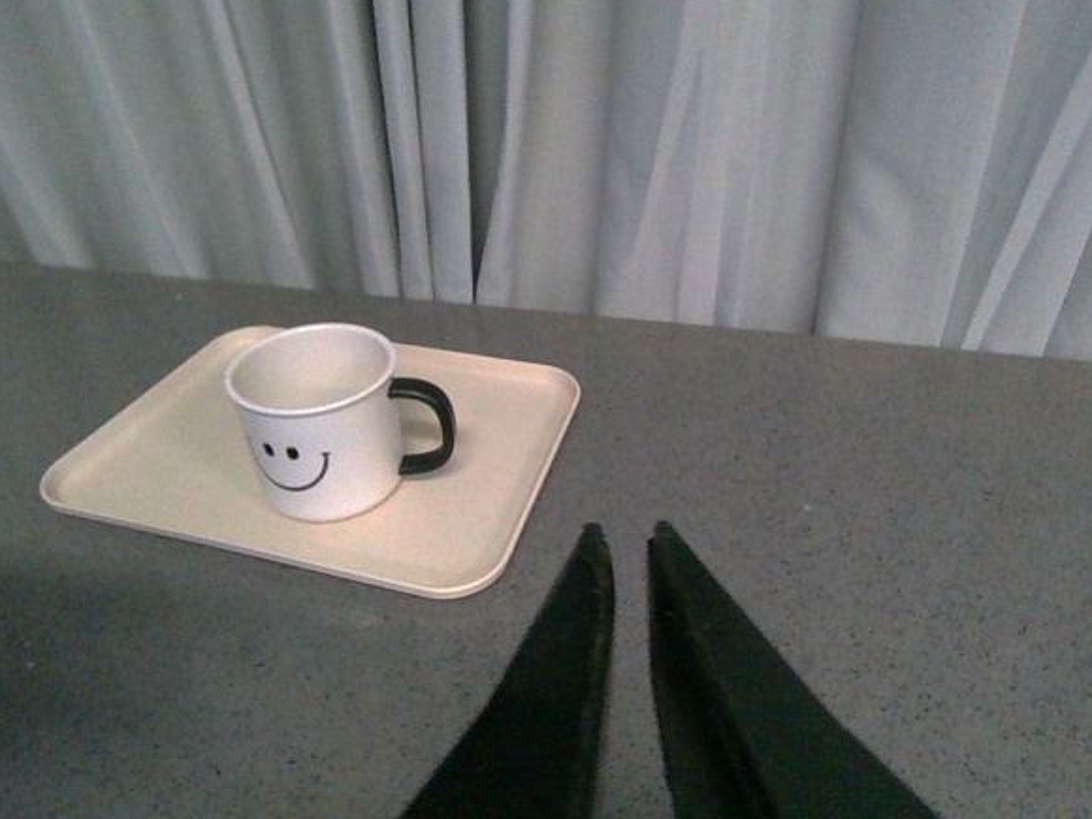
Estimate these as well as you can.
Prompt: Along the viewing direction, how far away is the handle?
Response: 16.9 inches

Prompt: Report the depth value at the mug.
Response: 18.3 inches

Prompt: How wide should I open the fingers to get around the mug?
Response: 4.0 inches

